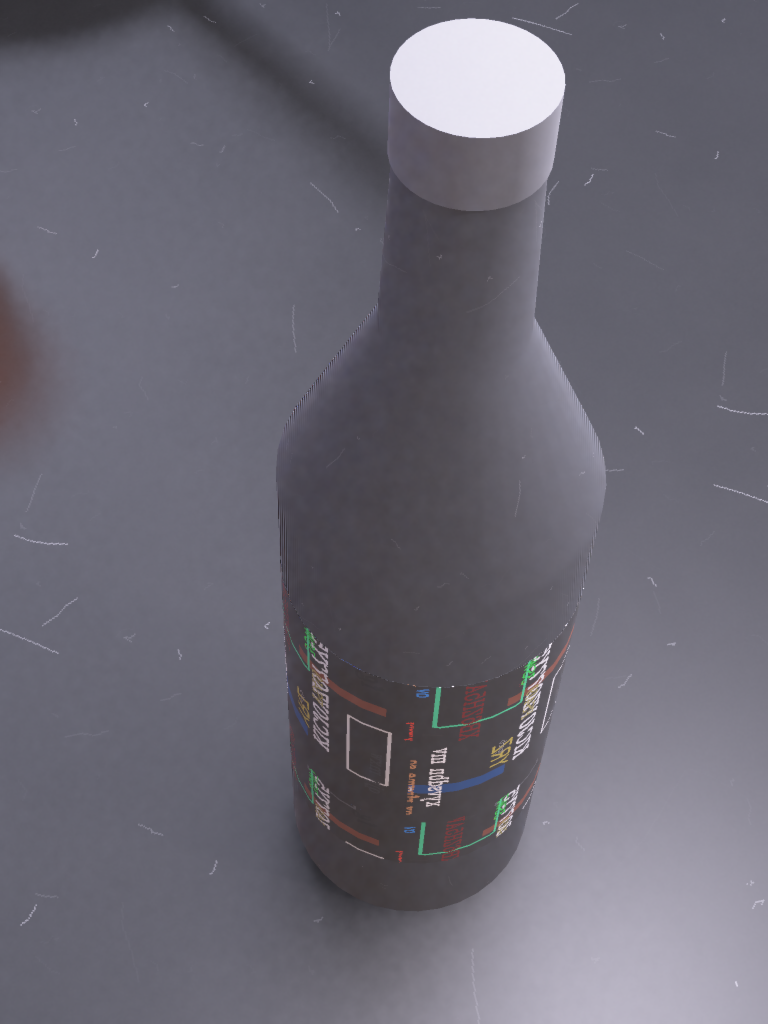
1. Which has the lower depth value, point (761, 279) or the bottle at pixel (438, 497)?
the bottle at pixel (438, 497)
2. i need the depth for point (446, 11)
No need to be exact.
0.74 m
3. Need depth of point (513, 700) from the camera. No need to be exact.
0.40 m
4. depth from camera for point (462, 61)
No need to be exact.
0.28 m
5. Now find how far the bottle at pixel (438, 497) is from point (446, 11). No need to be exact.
0.47 m
